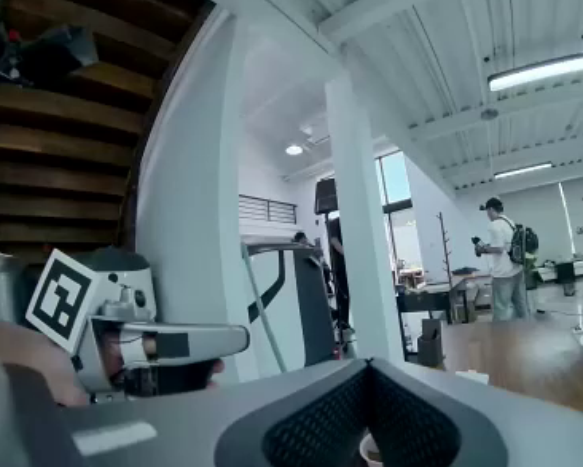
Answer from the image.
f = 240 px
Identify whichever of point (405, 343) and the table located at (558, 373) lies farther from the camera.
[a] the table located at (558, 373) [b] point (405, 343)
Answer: b
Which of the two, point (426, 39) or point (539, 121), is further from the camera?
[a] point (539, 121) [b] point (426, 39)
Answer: a
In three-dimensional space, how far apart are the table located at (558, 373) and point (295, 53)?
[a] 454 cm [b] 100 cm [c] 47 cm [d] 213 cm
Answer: d
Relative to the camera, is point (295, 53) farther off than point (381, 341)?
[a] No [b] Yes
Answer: b
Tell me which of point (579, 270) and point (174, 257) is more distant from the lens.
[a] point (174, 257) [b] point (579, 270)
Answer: b
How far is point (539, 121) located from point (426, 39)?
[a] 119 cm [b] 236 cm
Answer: b
